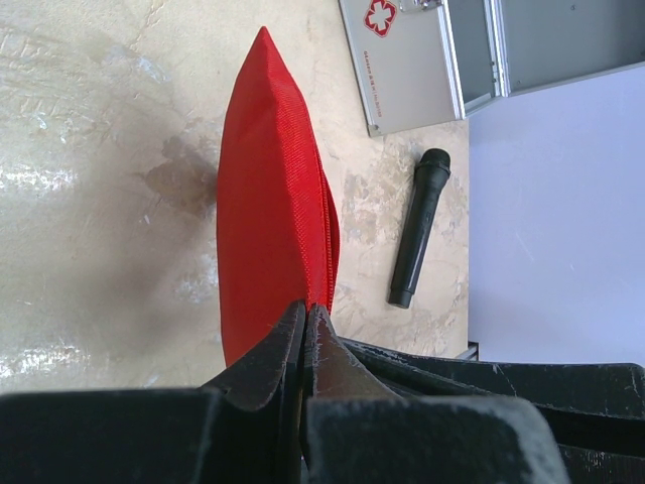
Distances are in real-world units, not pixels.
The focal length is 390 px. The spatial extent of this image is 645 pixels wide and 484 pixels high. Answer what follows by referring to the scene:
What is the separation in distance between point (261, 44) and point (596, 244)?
0.651m

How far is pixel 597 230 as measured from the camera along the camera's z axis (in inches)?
25.19

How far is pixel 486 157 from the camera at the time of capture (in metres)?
0.747

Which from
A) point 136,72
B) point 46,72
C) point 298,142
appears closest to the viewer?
point 298,142

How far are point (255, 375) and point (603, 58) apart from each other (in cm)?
56.4

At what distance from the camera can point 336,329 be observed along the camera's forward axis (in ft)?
1.461

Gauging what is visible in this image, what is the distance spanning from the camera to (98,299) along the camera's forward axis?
0.254 meters

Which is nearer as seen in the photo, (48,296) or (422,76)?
(48,296)

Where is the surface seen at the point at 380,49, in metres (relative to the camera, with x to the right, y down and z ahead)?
(0.057, -0.216, 0.432)

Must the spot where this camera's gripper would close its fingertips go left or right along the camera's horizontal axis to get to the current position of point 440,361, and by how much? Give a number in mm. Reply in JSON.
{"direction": "right", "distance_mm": 53}

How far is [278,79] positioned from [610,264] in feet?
2.156

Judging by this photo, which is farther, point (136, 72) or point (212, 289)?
point (212, 289)

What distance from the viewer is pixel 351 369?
85mm

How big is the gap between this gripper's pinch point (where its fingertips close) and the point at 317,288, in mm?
10

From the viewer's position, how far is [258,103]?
0.195 metres

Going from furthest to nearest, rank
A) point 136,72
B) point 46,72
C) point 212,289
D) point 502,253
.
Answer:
1. point 502,253
2. point 212,289
3. point 136,72
4. point 46,72

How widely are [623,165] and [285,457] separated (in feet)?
2.441

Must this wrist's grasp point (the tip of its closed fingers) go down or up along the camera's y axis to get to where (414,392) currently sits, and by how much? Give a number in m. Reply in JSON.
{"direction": "down", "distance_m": 0.032}

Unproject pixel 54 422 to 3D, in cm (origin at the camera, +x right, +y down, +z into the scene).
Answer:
(-2.3, 1.5, 3.2)

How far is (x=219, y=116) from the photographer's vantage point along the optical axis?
1.056 feet

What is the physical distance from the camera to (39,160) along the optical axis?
0.228m

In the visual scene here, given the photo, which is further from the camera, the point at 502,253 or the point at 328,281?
the point at 502,253

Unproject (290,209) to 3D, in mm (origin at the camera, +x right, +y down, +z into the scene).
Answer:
(-16, -15, 162)

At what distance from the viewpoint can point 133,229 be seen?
0.270 meters

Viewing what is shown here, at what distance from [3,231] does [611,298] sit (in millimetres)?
769

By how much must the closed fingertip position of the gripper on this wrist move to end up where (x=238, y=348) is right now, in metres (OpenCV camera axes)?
(-0.037, 0.026, 0.045)

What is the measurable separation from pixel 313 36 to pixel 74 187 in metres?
0.284
